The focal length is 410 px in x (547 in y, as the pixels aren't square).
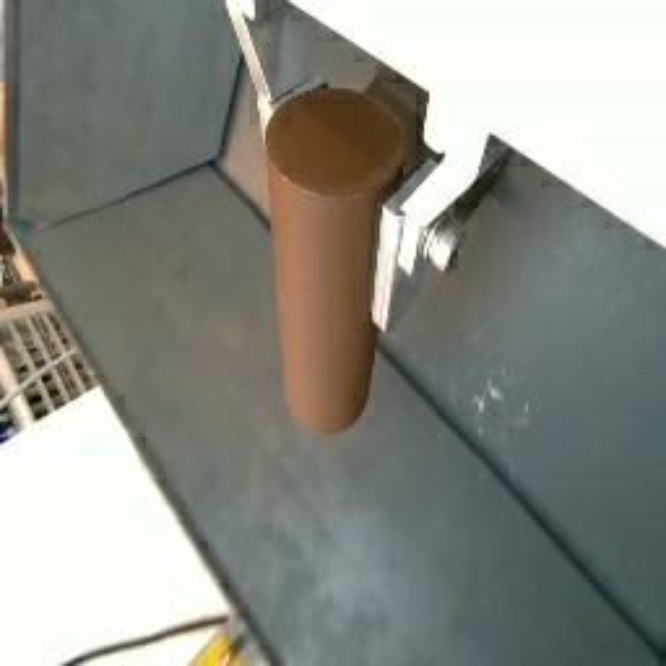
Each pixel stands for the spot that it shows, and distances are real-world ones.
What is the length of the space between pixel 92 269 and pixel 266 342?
0.22m

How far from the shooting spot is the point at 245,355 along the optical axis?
394 mm

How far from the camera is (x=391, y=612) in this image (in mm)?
315

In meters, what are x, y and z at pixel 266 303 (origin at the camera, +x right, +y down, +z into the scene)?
(-0.059, -0.022, 0.408)

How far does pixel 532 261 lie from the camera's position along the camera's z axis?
299 mm

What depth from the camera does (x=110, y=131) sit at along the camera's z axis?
43.8 cm

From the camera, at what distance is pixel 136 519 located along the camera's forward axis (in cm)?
39.7

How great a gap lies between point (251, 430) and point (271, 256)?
0.14 meters

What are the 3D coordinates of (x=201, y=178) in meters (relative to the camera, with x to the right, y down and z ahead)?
(-0.143, -0.134, 0.467)

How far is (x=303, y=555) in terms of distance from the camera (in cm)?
33.5

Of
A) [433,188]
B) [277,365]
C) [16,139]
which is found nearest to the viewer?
[433,188]

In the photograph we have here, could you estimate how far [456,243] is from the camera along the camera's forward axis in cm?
10.7

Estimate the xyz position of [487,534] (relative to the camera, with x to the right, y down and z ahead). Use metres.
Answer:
(0.130, 0.121, 0.323)

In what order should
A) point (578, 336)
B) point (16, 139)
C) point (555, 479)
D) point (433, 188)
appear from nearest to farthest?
point (433, 188) < point (578, 336) < point (555, 479) < point (16, 139)

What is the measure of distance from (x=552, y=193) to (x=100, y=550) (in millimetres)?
440

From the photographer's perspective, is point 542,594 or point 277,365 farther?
point 277,365

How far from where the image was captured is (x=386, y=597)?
319mm

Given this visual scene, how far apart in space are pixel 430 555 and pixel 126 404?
0.988ft

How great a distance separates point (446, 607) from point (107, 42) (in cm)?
49.5

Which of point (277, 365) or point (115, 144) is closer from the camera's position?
point (277, 365)

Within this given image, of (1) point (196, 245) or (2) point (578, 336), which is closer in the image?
(2) point (578, 336)

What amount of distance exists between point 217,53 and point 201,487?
1.058 feet

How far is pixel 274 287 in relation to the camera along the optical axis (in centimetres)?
41.2
